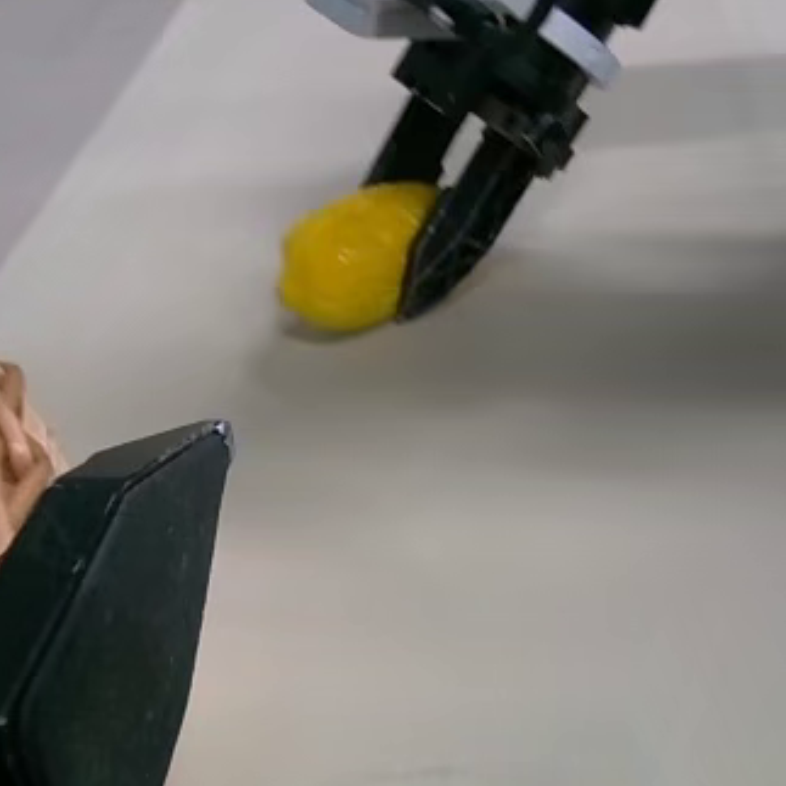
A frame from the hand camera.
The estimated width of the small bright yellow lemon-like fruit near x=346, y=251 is 0.044 metres.
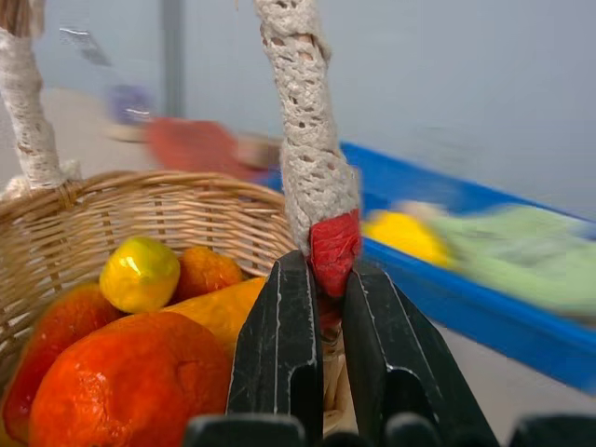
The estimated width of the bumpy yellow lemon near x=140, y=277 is 0.037 metres.
